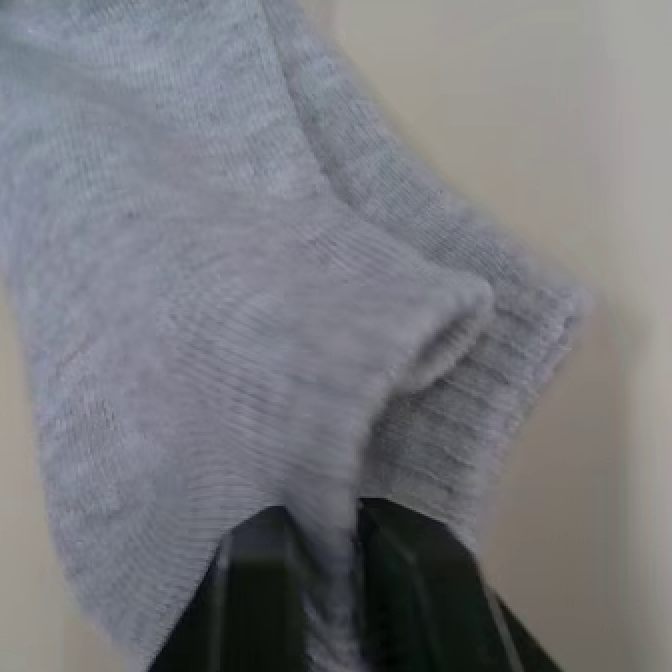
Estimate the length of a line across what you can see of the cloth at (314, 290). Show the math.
Real size ≈ 8.1 cm
Opposite edges: (33, 395), (489, 225)
Apparent size = sqrt((489 - 33)^2 + (395 - 225)^2) = 487 px
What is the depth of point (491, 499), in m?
0.111
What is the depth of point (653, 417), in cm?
11.2
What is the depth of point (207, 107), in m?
0.151
